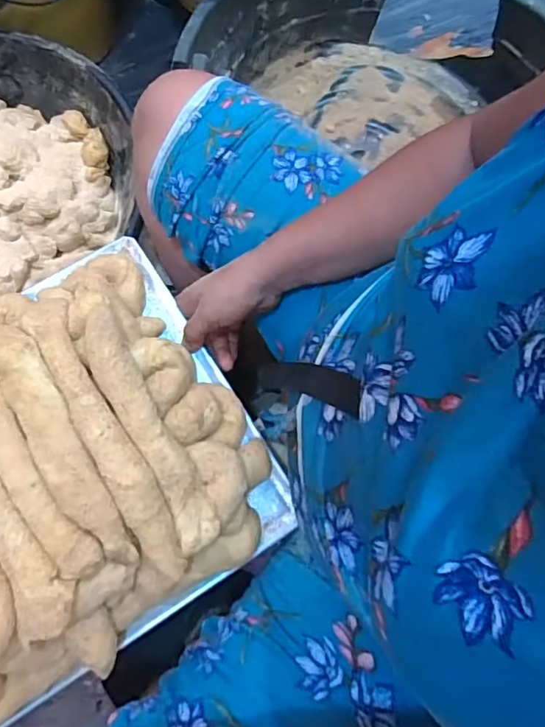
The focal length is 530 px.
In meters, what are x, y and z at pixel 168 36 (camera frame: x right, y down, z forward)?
(-0.220, -0.682, 0.966)

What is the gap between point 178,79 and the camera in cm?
51.9

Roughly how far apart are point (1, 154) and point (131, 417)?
0.54m

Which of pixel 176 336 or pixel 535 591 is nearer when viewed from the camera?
pixel 535 591

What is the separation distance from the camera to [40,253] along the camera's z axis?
0.76 m

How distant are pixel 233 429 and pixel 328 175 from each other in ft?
0.84

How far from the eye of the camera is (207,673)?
451 millimetres

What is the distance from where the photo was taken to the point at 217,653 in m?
0.46

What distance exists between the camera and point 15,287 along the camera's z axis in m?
0.74

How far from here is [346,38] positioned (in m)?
0.95

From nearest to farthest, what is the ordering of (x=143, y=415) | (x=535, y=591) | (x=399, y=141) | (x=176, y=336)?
(x=535, y=591), (x=143, y=415), (x=176, y=336), (x=399, y=141)

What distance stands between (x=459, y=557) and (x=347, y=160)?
1.255 feet

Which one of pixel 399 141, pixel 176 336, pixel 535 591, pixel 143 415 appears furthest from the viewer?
pixel 399 141

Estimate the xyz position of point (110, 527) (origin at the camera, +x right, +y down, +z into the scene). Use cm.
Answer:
(-13.1, 11.6, 41.6)

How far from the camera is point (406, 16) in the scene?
1007 mm

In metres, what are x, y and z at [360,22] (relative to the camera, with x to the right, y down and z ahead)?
(0.152, -0.640, 0.926)

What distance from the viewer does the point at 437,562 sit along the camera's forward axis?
0.918 feet

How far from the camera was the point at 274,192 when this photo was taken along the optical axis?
503 millimetres

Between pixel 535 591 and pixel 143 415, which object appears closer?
pixel 535 591

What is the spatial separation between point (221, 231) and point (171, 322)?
0.348 ft

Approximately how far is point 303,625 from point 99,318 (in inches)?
11.11

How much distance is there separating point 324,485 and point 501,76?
87.4cm

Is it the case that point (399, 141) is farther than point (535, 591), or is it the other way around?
point (399, 141)
